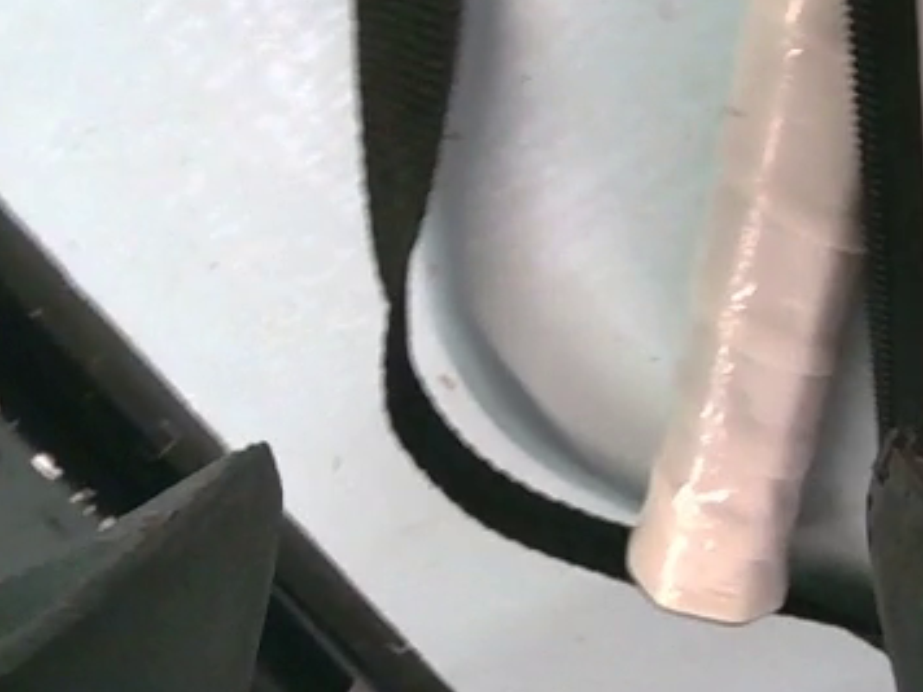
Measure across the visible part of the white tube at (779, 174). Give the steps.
Real size: about 2.2 cm
Opposite edges: (724, 163), (853, 190)
Apparent size = sqrt((853 - 724)^2 + (190 - 163)^2) = 132 px
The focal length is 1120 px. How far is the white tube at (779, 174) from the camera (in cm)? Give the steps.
Distance from the camera = focal length * real size / apparent size = 1120 * 2.2 / 132 = 18.7 cm
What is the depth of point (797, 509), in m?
0.209
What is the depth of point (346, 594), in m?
0.266
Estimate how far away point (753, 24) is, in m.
0.174
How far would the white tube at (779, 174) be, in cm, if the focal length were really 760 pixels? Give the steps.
Distance from the camera = focal length * real size / apparent size = 760 * 2.2 / 132 = 12.7 cm
